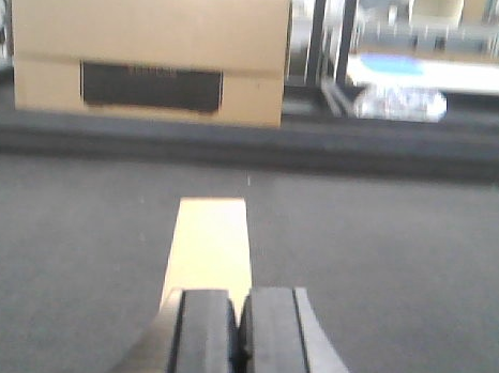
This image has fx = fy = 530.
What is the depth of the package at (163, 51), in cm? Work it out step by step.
Real size ~ 46.2 cm
Edges: (15, 41), (284, 60)
Apparent size = sqrt((284 - 15)**2 + (60 - 41)**2) = 270 px
Depth = focal length * real size / apparent size = 530 * 46.2 / 270 = 90.7 cm
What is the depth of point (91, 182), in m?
0.84
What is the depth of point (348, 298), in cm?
59.0
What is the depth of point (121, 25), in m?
0.90
